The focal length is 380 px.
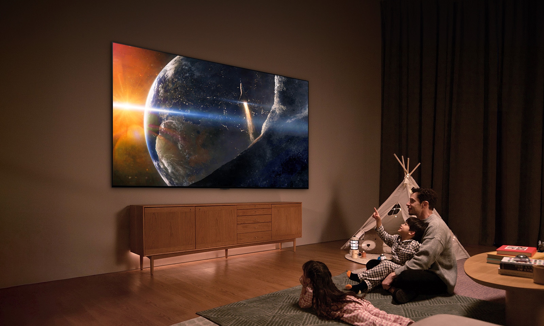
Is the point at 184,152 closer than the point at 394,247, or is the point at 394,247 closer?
the point at 394,247

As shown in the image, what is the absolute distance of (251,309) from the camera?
240cm

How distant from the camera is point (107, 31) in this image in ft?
11.6

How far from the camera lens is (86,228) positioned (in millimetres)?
3371

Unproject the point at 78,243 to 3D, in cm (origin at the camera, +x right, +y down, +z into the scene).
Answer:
(-168, 70, 332)

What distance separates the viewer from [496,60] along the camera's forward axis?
16.3ft

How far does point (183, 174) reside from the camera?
3.95 metres

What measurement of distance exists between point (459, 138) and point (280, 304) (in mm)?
3864

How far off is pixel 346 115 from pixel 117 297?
4.10 metres

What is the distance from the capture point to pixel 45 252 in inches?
124

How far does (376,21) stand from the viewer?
620cm

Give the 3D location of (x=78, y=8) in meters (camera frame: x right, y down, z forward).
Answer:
(-1.71, -1.36, 3.37)

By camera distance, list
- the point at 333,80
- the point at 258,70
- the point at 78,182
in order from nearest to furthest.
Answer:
the point at 78,182 → the point at 258,70 → the point at 333,80

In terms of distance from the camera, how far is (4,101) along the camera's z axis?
3025 millimetres

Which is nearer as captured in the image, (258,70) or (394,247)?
(394,247)

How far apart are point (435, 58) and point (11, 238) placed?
18.1 feet

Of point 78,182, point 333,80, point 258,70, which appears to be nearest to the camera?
point 78,182

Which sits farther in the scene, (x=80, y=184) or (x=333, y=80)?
(x=333, y=80)

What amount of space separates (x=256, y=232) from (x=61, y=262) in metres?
1.87

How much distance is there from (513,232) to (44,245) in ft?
16.8

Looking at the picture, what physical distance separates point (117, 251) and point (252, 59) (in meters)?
2.62

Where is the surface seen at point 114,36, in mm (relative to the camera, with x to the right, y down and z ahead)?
(-1469, -1181, 3564)

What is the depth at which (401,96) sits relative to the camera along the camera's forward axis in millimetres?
5941
